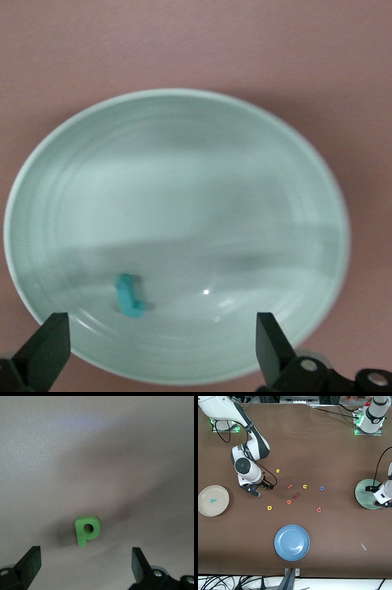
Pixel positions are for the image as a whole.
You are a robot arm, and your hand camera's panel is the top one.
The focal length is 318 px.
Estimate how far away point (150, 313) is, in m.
0.23
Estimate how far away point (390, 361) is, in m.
0.25
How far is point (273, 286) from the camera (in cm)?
21.2
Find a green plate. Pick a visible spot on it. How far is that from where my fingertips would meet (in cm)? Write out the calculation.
Where the fingertips would meet: pixel (163, 319), depth: about 16.4 cm
Green plate: pixel (164, 162), depth: about 18.5 cm
Ahead = object depth - fingertip depth = 18.5 - 16.4 = 2.1 cm
Right of the fingertips: about -0.1 cm
Down from the fingertips: about -8.4 cm
Straight-line distance = sqrt(ahead^2 + right^2 + down^2) = sqrt(2.1^2 + (-0.1)^2 + (-8.4)^2) = 8.7 cm
